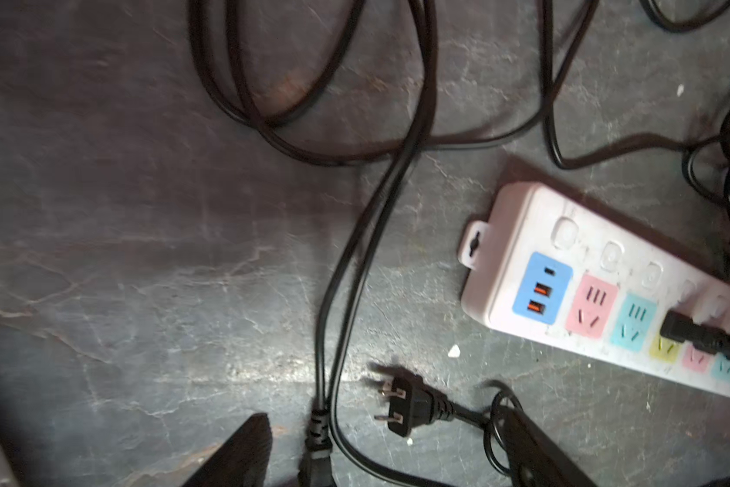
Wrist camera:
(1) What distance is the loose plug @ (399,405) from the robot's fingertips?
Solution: 8 cm
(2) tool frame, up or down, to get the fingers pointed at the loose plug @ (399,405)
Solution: down
